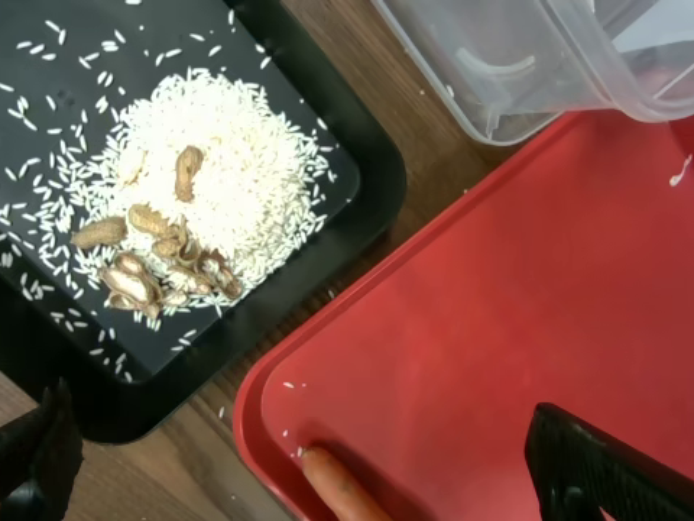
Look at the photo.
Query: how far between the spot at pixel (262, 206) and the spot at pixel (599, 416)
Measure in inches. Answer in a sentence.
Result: Measured in 3D, the distance from the spot at pixel (262, 206) to the spot at pixel (599, 416) is 9.4 inches.
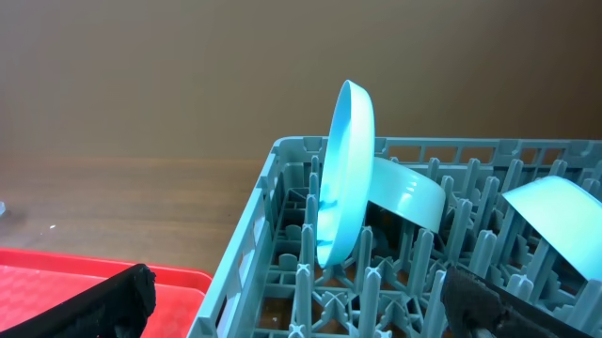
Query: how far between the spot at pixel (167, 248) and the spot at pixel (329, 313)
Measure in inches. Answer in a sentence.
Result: Measured in 3D, the distance from the spot at pixel (167, 248) to the spot at pixel (329, 313) is 9.3 inches.
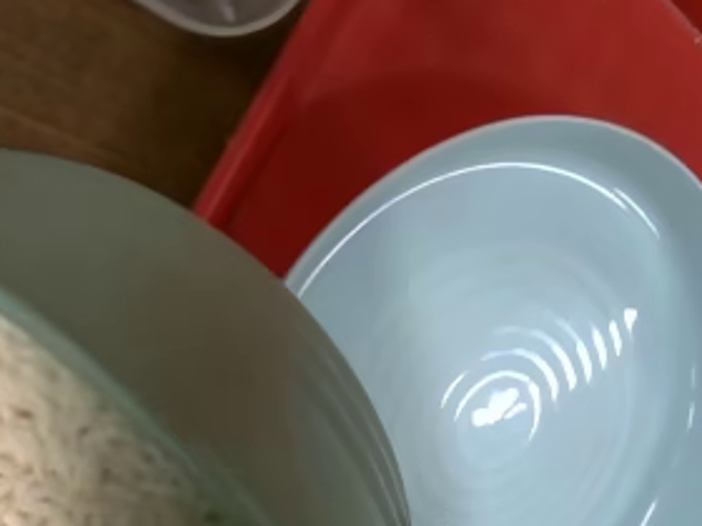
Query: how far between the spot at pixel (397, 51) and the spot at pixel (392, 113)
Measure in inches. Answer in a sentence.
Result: Measured in 3D, the distance from the spot at pixel (397, 51) to the spot at pixel (392, 113) is 0.6 inches.
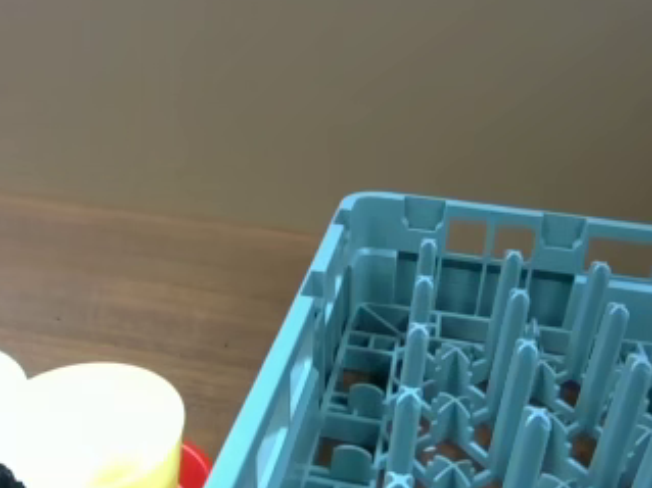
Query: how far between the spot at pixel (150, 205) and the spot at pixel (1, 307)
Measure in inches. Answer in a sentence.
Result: Measured in 3D, the distance from the spot at pixel (150, 205) to the spot at pixel (1, 307) is 8.3 inches.
